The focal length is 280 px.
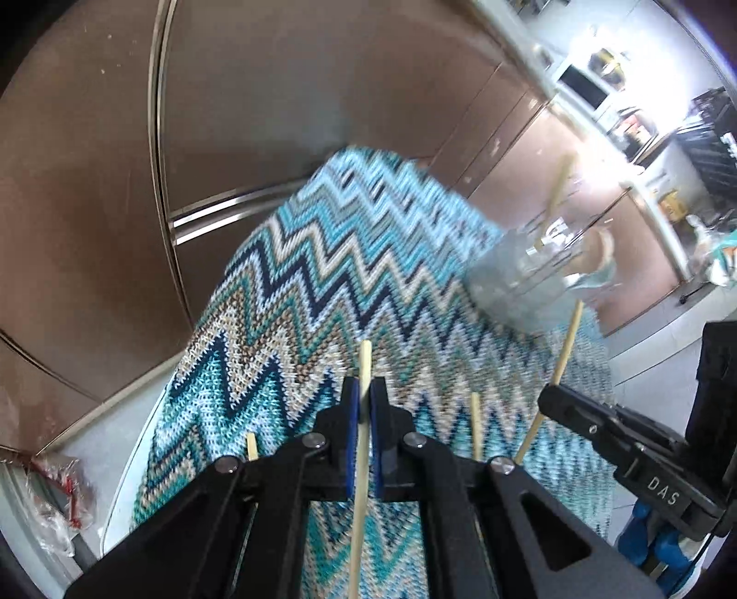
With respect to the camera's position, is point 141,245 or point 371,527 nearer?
point 371,527

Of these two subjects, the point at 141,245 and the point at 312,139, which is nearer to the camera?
the point at 141,245

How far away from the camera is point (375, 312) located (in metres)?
0.236

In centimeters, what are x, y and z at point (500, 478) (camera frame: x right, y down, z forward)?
(3.7, 4.6, 6.1)

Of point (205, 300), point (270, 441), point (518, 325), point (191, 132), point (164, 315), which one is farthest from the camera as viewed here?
point (205, 300)

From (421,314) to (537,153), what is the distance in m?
1.048

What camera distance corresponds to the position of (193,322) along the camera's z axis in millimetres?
436

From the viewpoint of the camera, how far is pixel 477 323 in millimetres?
284

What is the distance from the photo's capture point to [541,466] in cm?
22.4

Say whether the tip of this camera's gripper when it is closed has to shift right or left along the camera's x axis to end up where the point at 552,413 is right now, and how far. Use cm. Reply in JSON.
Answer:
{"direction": "right", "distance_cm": 11.0}

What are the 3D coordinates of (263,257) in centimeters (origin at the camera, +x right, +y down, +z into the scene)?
(-8.1, -4.2, 21.3)

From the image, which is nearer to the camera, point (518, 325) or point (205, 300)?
point (518, 325)

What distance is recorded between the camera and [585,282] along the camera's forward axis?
22.8 centimetres

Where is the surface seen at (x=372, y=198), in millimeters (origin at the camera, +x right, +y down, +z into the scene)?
(9, -133, 319)

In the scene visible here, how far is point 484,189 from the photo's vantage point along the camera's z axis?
3.510 feet

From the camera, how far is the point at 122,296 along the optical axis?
0.251 metres

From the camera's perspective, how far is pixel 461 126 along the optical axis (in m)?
0.512

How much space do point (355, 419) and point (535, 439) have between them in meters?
0.254

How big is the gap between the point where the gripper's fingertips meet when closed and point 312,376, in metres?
0.068

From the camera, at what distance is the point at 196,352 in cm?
16.0

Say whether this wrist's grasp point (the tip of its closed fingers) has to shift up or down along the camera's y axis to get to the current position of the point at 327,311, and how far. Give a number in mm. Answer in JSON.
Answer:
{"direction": "up", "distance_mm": 34}

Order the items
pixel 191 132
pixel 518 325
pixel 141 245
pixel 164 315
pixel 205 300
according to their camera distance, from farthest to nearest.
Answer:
pixel 205 300 → pixel 164 315 → pixel 518 325 → pixel 141 245 → pixel 191 132

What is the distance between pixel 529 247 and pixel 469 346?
11.4cm

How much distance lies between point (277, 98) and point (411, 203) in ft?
0.689

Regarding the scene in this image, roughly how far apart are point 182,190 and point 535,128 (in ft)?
3.821

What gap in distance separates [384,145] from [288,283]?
0.329 m

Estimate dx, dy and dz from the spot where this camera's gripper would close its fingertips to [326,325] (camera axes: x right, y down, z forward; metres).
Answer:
(-0.028, -0.024, 0.082)
